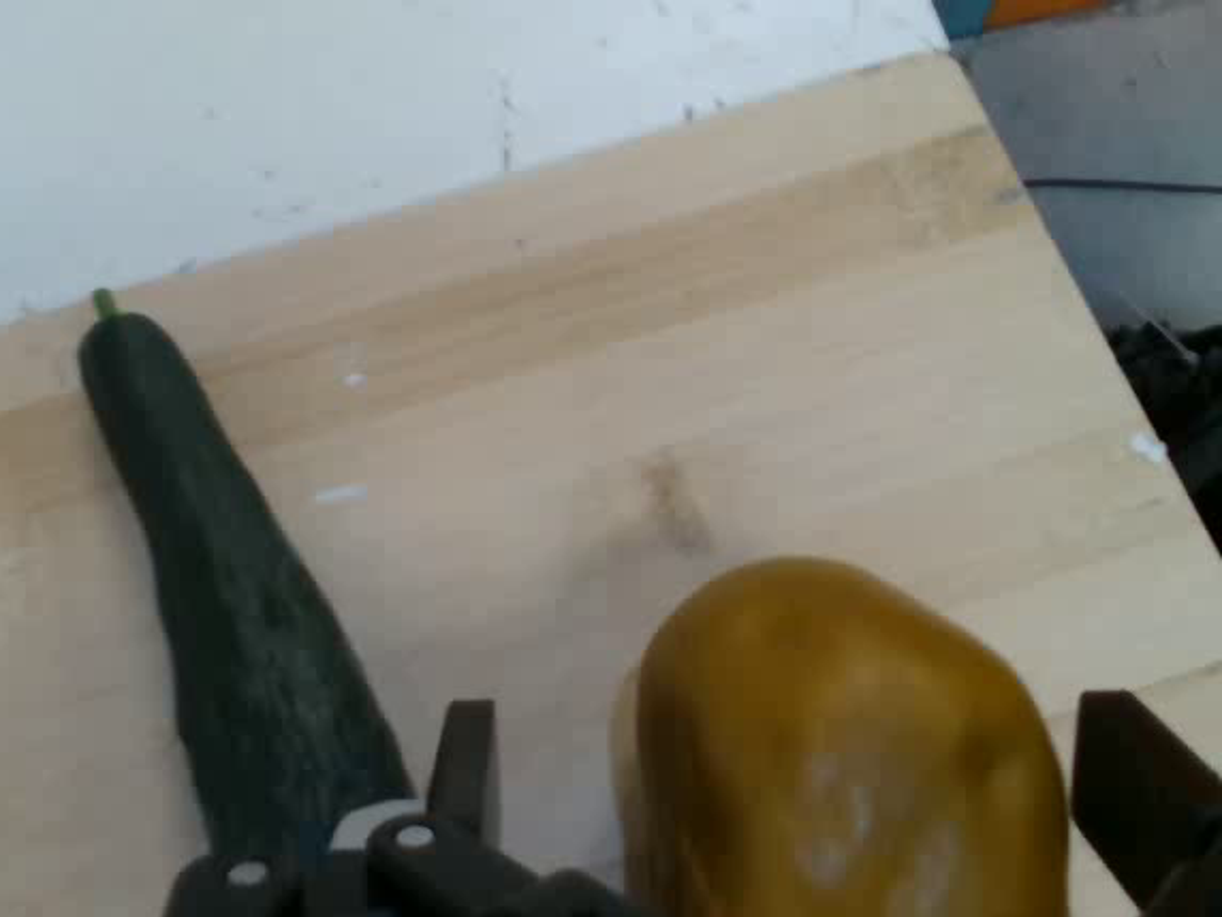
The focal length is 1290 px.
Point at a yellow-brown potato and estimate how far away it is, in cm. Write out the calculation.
Location: (849, 770)
Edge pixels: (636, 755), (1051, 752)
Apparent span = sqrt((1051 - 636)^2 + (755 - 752)^2) = 415 px
True span ≈ 6.1 cm
Depth = focal length * true span / apparent span = 1290 * 6.1 / 415 = 19.0 cm
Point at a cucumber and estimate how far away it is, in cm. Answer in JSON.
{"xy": [289, 738], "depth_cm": 20.3}
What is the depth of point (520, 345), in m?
0.261
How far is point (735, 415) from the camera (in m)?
0.254
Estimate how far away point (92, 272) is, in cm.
27.5
